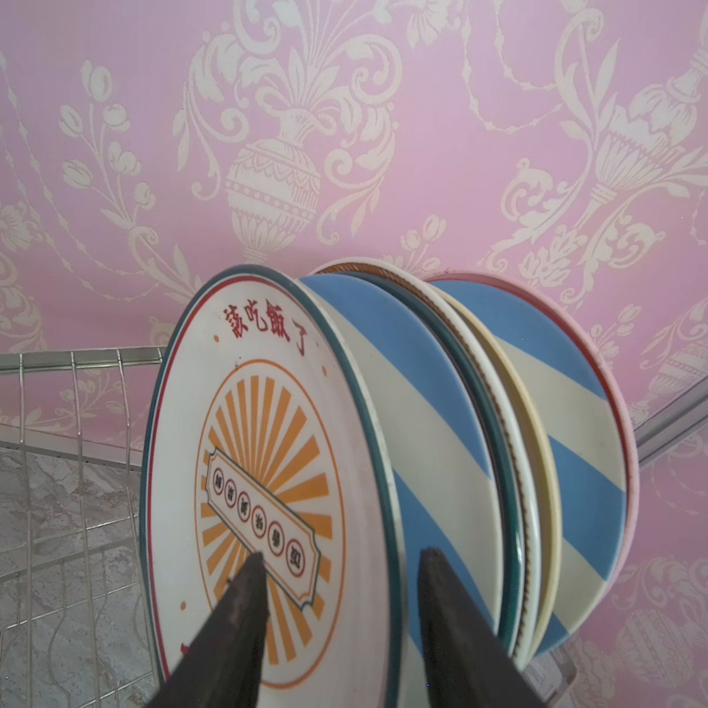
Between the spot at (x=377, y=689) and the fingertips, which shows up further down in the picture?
In the picture, the spot at (x=377, y=689) appears further down.

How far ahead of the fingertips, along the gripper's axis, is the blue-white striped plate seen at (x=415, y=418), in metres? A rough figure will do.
The axial distance from the jaws to the blue-white striped plate seen at (x=415, y=418) is 0.06 metres.

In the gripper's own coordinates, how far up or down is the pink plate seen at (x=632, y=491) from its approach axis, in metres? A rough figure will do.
In the tool frame, the vertical correction needed to align with the pink plate seen at (x=632, y=491) is 0.04 metres down.

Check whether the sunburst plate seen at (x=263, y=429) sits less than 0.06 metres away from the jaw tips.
No

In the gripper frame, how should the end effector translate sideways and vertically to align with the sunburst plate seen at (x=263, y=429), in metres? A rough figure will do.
Aligning the claw with the sunburst plate seen at (x=263, y=429) in the gripper frame takes 0.03 metres left and 0.02 metres down.

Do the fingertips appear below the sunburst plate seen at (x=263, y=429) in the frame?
Yes.

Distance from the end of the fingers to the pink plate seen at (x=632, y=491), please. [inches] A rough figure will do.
The distance separating the pink plate seen at (x=632, y=491) from the fingertips is 6 inches.

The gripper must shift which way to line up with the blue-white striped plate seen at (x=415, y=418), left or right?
In the photo, the blue-white striped plate seen at (x=415, y=418) is found to the right of the gripper.

